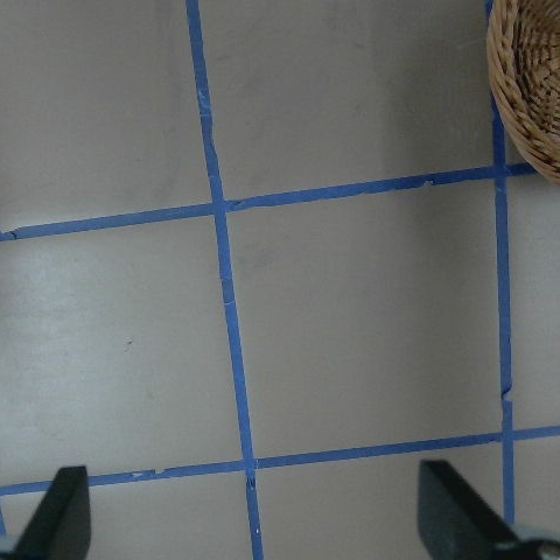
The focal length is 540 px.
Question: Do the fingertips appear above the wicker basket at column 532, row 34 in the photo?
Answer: No.

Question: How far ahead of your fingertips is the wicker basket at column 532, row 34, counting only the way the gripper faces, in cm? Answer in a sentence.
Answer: Along where the gripper points, the separation between its tips and the wicker basket is 29.0 centimeters.

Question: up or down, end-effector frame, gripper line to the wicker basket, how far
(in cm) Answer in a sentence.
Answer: In the eye-in-hand camera, the up/down gap between the gripper's aim and the wicker basket is 22.0 centimeters up.

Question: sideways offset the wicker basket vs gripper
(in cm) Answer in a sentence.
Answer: The side-to-side move that centers the gripper on the wicker basket is 24.0 centimeters to the right.

